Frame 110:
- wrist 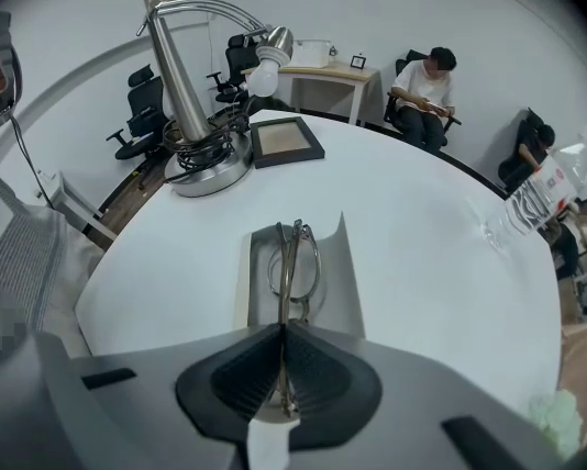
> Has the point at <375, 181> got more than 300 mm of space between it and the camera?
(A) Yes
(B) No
(B)
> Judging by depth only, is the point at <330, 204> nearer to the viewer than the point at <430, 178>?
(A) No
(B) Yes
(B)
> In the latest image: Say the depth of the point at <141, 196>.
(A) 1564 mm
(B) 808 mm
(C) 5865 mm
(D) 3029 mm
(A)
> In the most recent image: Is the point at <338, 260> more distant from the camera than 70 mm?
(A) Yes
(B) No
(A)
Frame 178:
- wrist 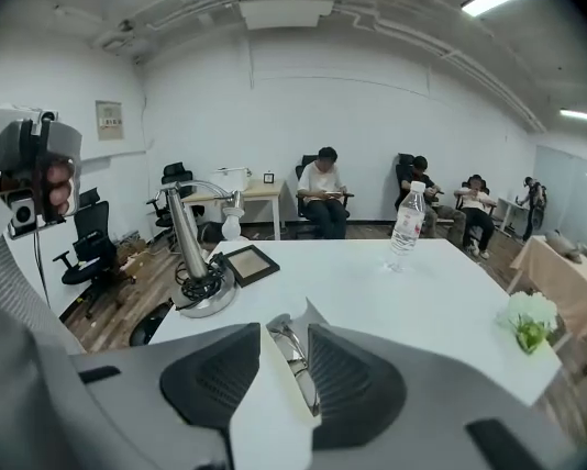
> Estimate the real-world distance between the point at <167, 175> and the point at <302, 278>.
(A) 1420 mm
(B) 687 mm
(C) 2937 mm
(C)
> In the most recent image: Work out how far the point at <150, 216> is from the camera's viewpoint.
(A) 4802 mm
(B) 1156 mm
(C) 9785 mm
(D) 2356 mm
(D)
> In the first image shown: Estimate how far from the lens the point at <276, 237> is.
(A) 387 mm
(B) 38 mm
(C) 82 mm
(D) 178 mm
(D)
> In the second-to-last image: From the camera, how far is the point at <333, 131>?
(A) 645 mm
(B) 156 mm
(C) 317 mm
(C)
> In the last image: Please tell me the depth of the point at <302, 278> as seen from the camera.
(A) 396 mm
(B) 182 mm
(A)
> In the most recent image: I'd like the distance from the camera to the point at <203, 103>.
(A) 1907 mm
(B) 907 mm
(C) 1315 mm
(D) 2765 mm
(A)
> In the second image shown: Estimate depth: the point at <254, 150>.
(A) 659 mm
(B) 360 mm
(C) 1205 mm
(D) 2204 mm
(D)
